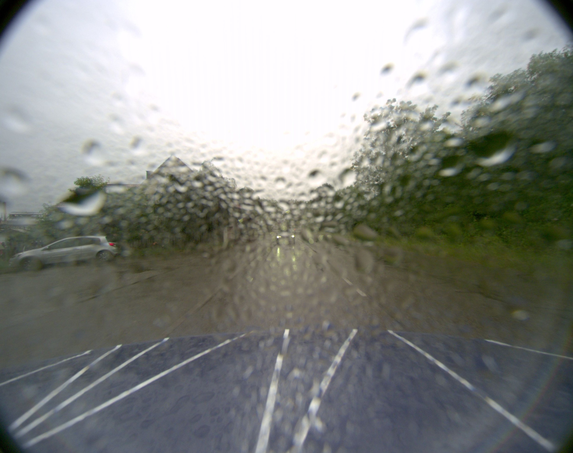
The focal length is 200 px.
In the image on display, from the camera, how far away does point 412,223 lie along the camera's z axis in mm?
14492

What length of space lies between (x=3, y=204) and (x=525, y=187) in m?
24.3

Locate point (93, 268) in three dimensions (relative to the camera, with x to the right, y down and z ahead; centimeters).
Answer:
(-1027, 208, 1063)

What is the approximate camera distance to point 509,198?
25.4ft

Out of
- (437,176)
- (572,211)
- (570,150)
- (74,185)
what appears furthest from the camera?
(74,185)

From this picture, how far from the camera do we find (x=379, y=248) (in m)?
14.2

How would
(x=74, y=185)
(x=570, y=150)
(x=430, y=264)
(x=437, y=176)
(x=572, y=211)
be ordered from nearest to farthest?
(x=572, y=211) → (x=570, y=150) → (x=430, y=264) → (x=437, y=176) → (x=74, y=185)

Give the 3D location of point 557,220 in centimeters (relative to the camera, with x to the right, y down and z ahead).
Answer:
(863, -25, 644)

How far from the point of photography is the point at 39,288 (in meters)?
6.28

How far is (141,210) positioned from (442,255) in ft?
64.3

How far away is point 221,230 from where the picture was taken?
63.0 ft

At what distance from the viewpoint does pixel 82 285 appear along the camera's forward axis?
256 inches

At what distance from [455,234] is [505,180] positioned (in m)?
3.45

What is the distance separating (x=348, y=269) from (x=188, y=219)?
12.5 m

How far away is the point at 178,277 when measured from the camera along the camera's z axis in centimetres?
723

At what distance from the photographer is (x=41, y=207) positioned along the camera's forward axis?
11.6m

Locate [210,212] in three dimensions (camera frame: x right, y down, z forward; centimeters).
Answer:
(-576, -124, 1511)

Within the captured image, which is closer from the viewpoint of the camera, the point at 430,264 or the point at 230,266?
the point at 230,266

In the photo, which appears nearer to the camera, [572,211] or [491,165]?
[572,211]

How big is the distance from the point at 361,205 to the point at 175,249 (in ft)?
65.8

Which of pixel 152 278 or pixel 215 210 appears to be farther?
pixel 215 210

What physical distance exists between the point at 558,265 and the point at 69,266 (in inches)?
787

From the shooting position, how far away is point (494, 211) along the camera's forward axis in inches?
350
